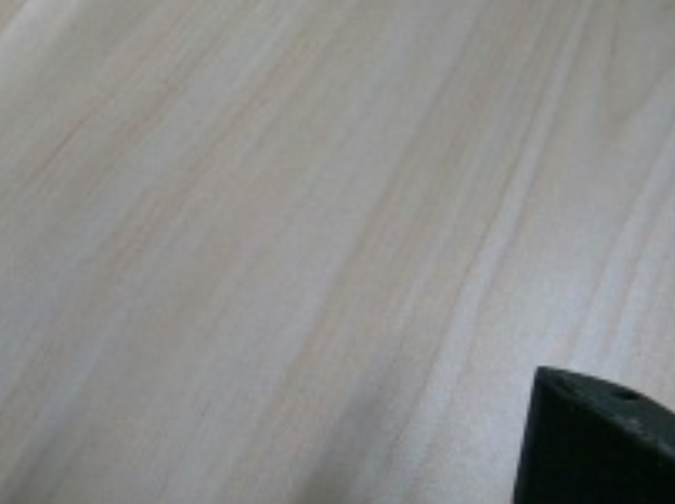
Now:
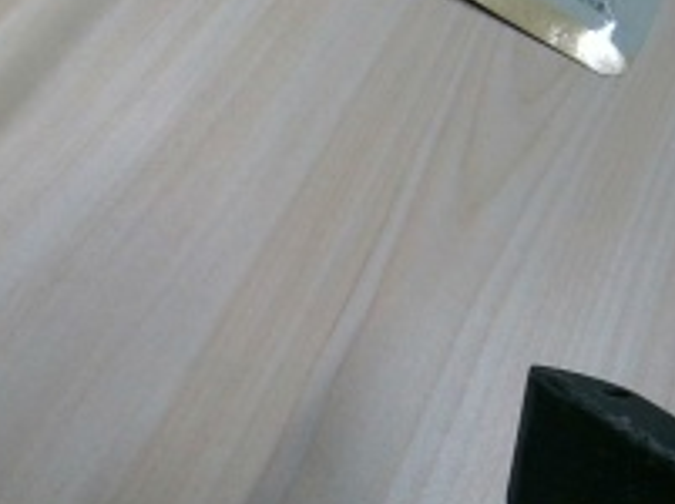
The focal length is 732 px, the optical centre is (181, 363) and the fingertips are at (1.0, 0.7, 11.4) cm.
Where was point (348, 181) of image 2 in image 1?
[487, 90]
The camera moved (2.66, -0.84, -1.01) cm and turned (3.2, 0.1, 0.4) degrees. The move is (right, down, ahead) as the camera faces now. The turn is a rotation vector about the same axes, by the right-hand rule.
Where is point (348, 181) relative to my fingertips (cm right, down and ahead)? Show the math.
Same point in image 1: (487, 90)
Lens distortion: small
Without the rotation = (487, 90) rotated by (-3.2, -0.1, -0.4) degrees = (478, 134)
Shift in x = 478 - 348 = 130 px
Pixels from centre = 478 - 181 = 297 px
Depth = (focal length * move right - pixels from centre * move ahead) / shift = (732 * 2.66 - 297 * (-1.01)) / 130 = (1947.12 - (-299.97)) / 130 = 2247.09 / 130 = 17.3 cm
Right of the camera = (x - centre x) * depth / focal length = (348 - 181) * 17.3 / 732 = 3.9 cm
Down from the camera = (y - centre y) * depth / focal length = (181 - 363) * 17.3 / 732 = -4.3 cm
Offset = (right, down, depth) - fingertips = (3.9, -4.3, 17.3) - (1.0, 0.7, 11.4) = (2.9, -5.0, 5.9) cm
Would closing now pinch that exact spot? no
